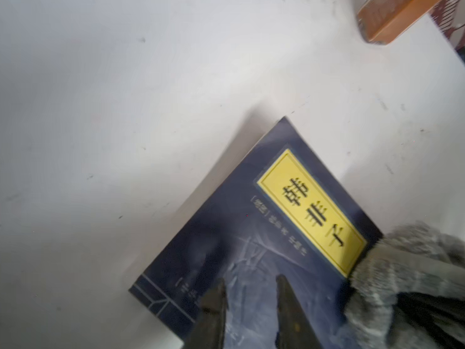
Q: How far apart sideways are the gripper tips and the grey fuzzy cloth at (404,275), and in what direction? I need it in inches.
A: right: 3.6
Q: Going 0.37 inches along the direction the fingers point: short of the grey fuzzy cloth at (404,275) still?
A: yes
